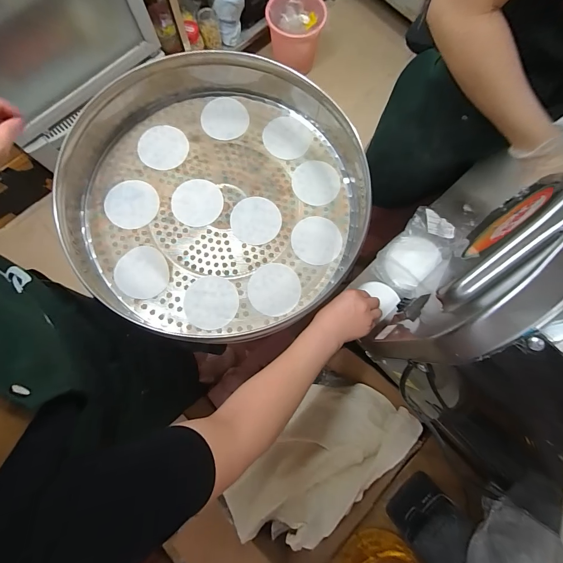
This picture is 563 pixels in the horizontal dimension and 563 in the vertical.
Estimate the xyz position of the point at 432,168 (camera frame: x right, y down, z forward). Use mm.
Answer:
(328, -246, 665)

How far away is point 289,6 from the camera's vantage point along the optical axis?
143.8 cm

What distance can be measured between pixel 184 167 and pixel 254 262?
0.233 meters

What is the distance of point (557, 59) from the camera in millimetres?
394

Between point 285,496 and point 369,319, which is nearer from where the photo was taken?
point 369,319

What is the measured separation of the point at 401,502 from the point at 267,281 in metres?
0.526

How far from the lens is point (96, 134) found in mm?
596

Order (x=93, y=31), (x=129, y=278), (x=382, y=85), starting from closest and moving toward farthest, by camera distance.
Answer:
(x=129, y=278), (x=93, y=31), (x=382, y=85)

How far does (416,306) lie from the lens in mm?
416

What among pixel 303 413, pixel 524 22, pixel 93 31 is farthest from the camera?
pixel 93 31

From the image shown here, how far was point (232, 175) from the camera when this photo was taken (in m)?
0.605

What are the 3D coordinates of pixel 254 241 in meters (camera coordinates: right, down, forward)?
(-0.051, -0.076, 0.578)

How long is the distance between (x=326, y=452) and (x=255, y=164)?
620 mm

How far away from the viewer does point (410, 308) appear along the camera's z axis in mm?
417

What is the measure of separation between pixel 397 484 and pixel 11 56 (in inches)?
66.20

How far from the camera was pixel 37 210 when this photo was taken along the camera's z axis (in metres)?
1.467

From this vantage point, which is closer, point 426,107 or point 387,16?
point 426,107

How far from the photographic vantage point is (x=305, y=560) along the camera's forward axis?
25.91 inches

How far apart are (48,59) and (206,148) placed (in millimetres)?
954

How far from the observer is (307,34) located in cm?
143.3

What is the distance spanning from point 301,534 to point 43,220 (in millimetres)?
1677

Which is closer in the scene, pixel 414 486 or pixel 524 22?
pixel 524 22

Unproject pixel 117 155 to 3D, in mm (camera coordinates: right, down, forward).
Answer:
(-316, -243, 592)
